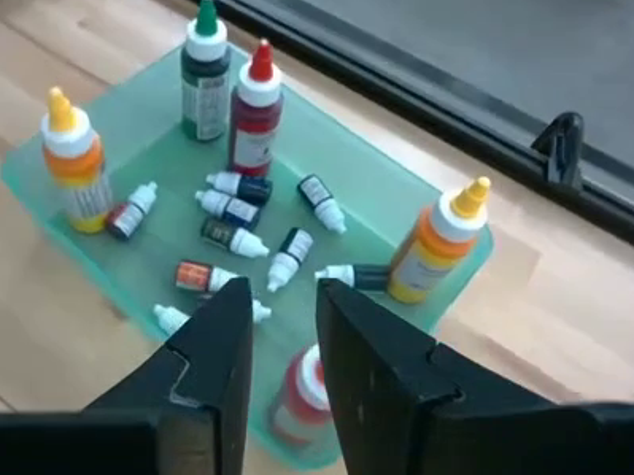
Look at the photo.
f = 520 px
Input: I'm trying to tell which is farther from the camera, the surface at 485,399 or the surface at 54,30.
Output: surface at 54,30
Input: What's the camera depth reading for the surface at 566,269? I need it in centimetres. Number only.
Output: 41.7
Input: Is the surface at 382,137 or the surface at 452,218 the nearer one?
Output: surface at 452,218
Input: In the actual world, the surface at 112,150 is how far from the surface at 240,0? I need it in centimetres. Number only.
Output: 20.5
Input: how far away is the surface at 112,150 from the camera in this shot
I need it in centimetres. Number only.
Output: 38.4
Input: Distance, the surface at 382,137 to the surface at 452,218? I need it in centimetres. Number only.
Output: 17.1
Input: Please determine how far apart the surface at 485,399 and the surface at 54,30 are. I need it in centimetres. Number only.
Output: 50.3
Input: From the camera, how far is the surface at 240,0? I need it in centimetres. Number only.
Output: 48.1
